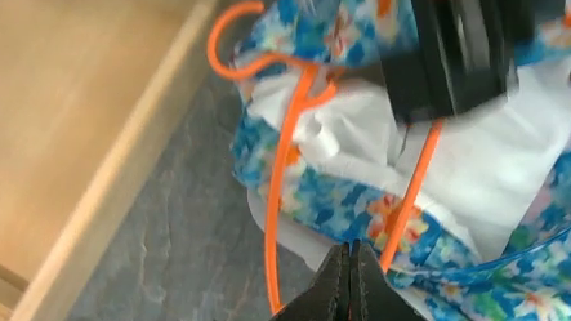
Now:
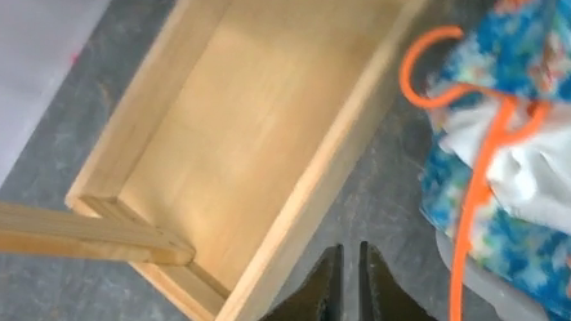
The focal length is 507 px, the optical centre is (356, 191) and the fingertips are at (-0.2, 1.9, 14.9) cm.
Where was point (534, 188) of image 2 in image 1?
[336, 148]
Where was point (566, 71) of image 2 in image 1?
[354, 38]
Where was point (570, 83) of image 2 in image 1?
[357, 49]
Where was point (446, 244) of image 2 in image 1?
[258, 202]
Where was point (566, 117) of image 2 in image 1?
[357, 85]
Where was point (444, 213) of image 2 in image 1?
[255, 174]
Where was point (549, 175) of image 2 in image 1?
[348, 136]
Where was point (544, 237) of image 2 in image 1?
[347, 189]
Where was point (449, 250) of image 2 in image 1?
[261, 208]
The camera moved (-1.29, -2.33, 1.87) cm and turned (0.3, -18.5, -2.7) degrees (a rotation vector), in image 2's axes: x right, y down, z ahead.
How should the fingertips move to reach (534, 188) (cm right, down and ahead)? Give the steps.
Match in image 1: (336, 148)
Lens distortion: small
With the camera's turn undone = (336, 148) rotated by (-0.3, 18.5, 2.7) degrees = (506, 152)
Parallax in y = 152 - 188 = -36 px
Pixels from centre = 152 - 191 = -39 px
Depth = (focal length * move down - pixels from centre * move ahead) / parallax = (507 * (-2.33) - (-39) * 1.87) / (-36) = (-1181.31 - (-72.93)) / (-36) = -1108.38 / (-36) = 30.8 cm
Right of the camera = (x - centre x) * depth / focal length = (534 - 356) * 30.8 / 507 = 10.8 cm
Down from the camera = (y - centre y) * depth / focal length = (188 - 191) * 30.8 / 507 = -0.2 cm
From the fingertips = (right, down, depth) - fingertips = (10.8, -0.2, 30.8) - (-0.2, 1.9, 14.9) = (11.0, -2.1, 15.9) cm
If I closed now, would that point be between the fingertips? no
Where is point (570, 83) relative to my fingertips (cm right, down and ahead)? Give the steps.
Match in image 1: (357, 49)
Lens distortion: small
With the camera's turn undone = (357, 49) rotated by (-0.3, 18.5, 2.7) degrees = (534, 48)
Parallax in x = 534 - 570 = -36 px
Pixels from centre = 534 - 356 = 178 px
Depth = (focal length * move right - pixels from centre * move ahead) / parallax = (507 * (-1.29) - 178 * 1.87) / (-36) = (-654.03 - 332.86) / (-36) = -986.89 / (-36) = 27.4 cm
Right of the camera = (x - centre x) * depth / focal length = (570 - 356) * 27.4 / 507 = 11.6 cm
Down from the camera = (y - centre y) * depth / focal length = (83 - 191) * 27.4 / 507 = -5.8 cm
From the fingertips = (right, down, depth) - fingertips = (11.6, -5.8, 27.4) - (-0.2, 1.9, 14.9) = (11.8, -7.7, 12.5) cm
If I closed now, would that point be between the fingertips? no
